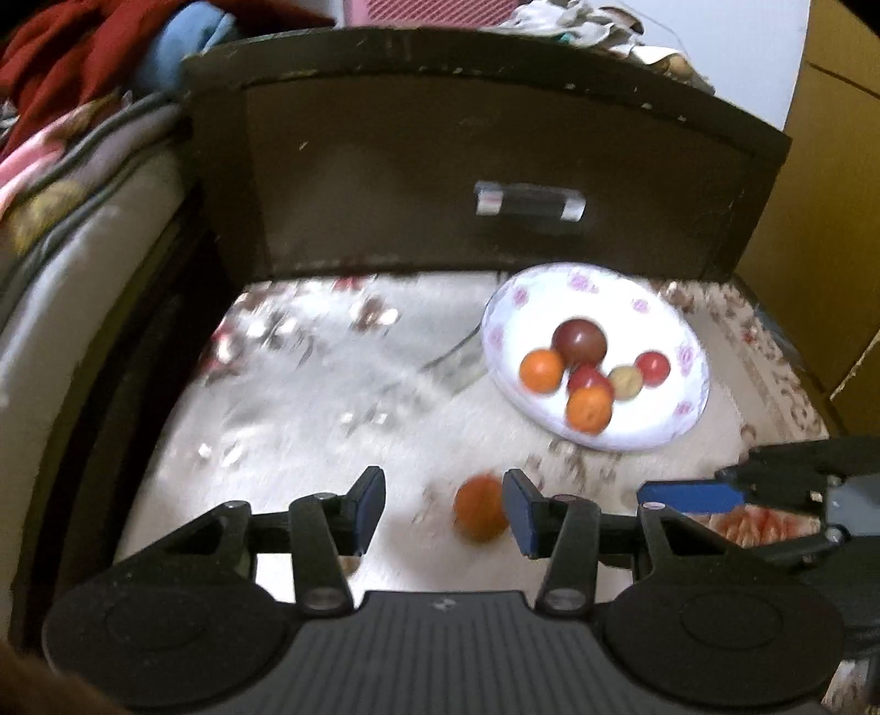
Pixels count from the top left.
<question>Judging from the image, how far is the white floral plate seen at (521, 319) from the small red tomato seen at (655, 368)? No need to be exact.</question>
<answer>About 11 centimeters.</answer>
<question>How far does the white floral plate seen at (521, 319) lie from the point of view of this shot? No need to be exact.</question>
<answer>About 32 centimeters.</answer>
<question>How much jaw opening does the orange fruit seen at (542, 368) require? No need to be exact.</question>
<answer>About 3 centimeters.</answer>
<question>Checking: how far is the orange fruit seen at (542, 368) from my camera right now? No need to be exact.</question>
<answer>About 27 centimeters.</answer>
